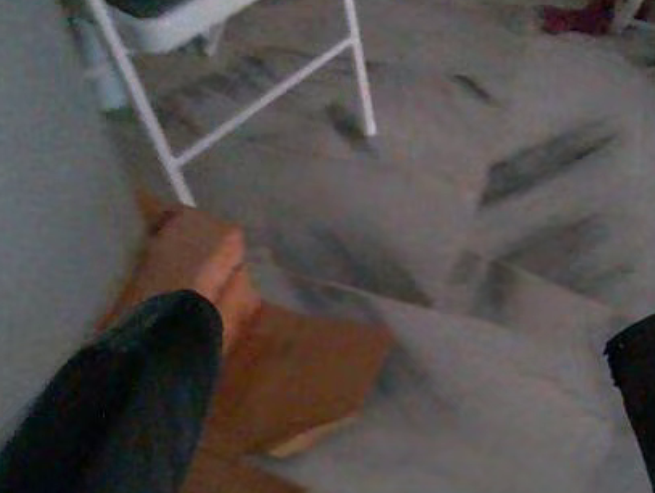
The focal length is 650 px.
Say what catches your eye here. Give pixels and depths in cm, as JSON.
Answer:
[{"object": "floor", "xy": [559, 305], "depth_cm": 95.2}]

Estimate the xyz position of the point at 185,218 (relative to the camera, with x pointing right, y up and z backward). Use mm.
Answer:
(-172, 33, -811)

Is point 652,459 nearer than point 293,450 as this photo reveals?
Yes

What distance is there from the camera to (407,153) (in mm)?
1157

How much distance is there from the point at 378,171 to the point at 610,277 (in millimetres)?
417

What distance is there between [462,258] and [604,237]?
242 mm

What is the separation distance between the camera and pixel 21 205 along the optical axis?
1.762ft

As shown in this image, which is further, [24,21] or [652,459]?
[24,21]

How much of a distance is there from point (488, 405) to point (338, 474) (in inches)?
8.76

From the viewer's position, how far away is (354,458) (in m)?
0.82

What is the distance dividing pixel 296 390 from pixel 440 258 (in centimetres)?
31.5

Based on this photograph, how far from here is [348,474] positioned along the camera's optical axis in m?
0.81

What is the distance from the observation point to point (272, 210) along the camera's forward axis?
3.499 feet

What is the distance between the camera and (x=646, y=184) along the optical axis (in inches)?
43.76

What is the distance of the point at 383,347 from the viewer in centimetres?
88.0

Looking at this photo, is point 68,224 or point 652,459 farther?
point 68,224

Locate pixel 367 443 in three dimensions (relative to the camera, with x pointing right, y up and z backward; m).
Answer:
(0.052, -0.256, -0.829)

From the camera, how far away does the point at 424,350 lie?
908 millimetres
